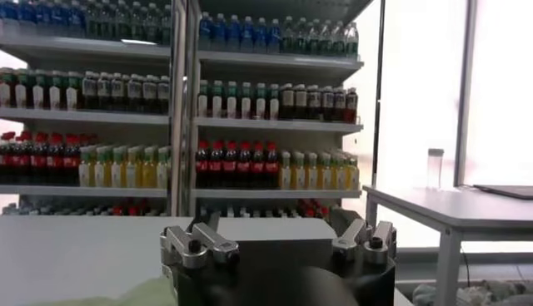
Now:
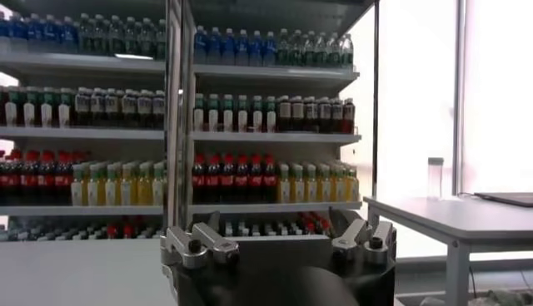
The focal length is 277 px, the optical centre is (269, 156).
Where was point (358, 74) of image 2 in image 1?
[362, 63]
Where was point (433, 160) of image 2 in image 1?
[433, 151]
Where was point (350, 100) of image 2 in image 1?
[353, 89]
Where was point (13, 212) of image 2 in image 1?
[24, 191]
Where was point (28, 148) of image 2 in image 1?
[37, 130]
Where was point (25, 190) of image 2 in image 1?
[35, 171]
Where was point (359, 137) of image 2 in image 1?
[361, 127]
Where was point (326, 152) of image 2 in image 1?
[327, 141]
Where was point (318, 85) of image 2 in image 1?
[322, 73]
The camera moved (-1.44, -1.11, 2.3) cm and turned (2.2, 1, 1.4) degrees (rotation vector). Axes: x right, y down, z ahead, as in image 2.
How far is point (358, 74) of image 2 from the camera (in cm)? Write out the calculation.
Match in image 1: (362, 63)
Lens distortion: small
Corrected for the turn = (362, 63) rotated by (-2.2, -1, -1.4) degrees = (353, 73)
Disparity in x = 353 - 358 = -5 px, too small to triangulate
Depth by eye ≈ 148.4 cm
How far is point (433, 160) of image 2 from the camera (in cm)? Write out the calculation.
Match in image 1: (433, 151)
Lens distortion: small
Corrected for the turn = (433, 151) rotated by (-2.2, -1, -1.4) degrees = (426, 158)
Disparity in x = 426 - 433 = -7 px, too small to triangulate
Depth by eye ≈ 122.6 cm
